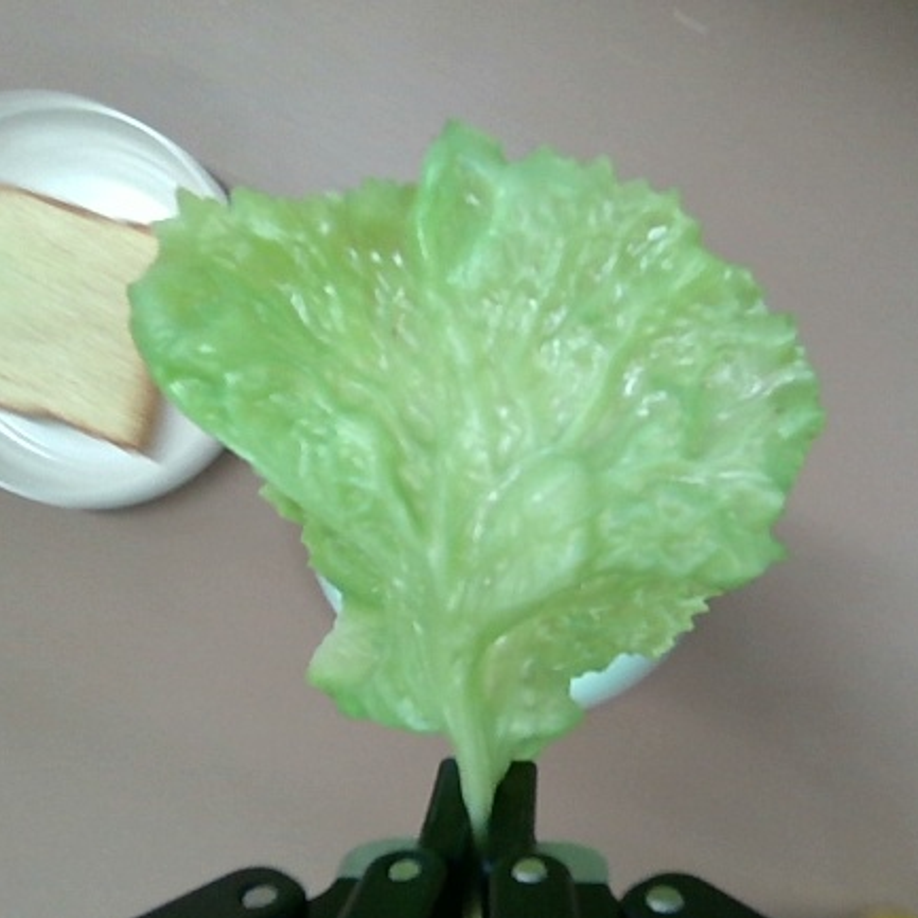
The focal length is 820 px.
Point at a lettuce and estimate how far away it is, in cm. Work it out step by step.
Pixel: (528, 418)
Edge pixels: (284, 200), (673, 637)
Span in the image = sqrt((673 - 284)^2 + (637 - 200)^2) = 585 px
True span: about 10.2 cm
Depth = focal length * true span / span in the image = 820 * 10.2 / 585 = 14.3 cm
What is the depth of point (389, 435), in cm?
13.4
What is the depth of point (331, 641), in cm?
15.2
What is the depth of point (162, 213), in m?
0.402
